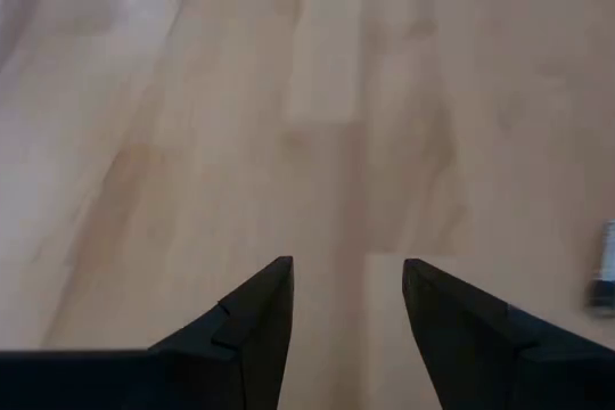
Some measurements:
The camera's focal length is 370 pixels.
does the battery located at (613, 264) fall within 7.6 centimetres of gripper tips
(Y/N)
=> N
